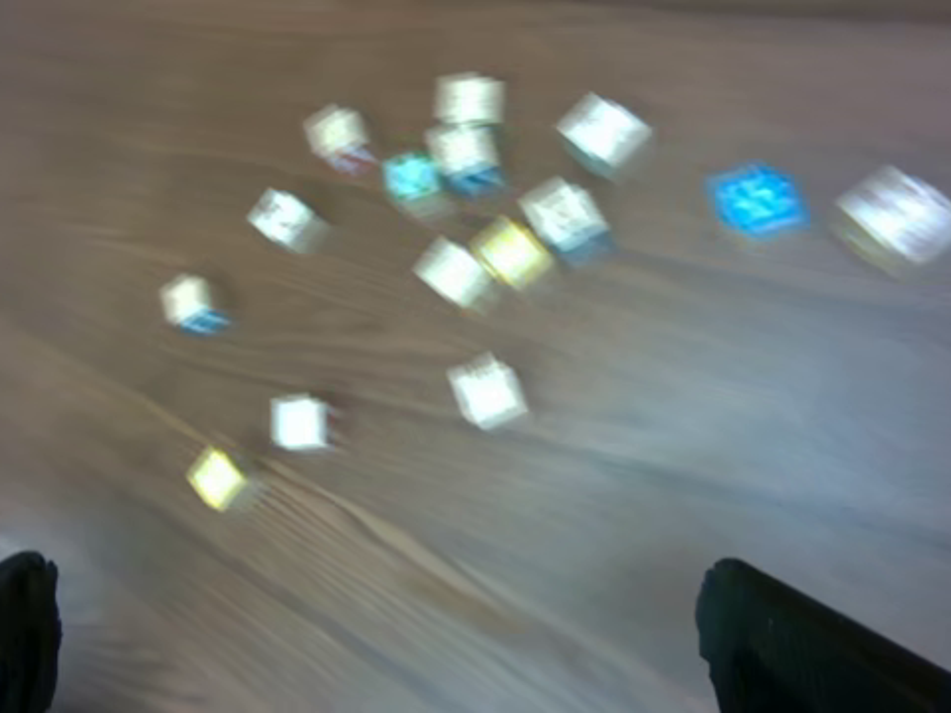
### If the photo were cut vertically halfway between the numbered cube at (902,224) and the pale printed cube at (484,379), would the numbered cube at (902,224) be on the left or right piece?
right

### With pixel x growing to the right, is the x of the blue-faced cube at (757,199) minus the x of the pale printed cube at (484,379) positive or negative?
positive

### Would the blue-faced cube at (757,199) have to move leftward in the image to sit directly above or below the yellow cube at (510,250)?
yes

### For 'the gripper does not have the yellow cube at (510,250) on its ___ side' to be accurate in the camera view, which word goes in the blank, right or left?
left

